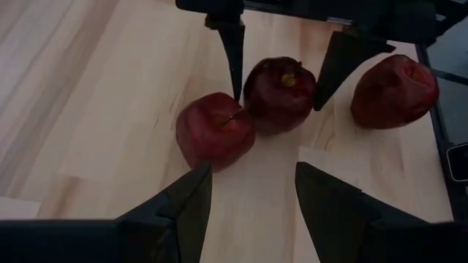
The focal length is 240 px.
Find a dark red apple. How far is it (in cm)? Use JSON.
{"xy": [397, 88], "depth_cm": 23.2}
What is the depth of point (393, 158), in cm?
28.9
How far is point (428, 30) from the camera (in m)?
0.168
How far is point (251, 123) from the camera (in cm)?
19.5
